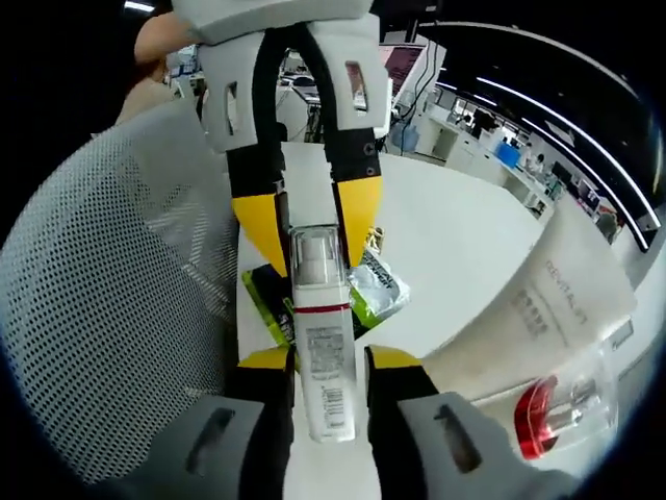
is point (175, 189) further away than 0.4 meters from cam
no
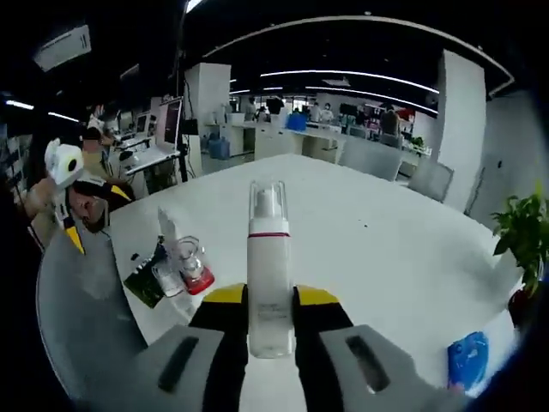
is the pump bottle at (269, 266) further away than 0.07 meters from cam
yes
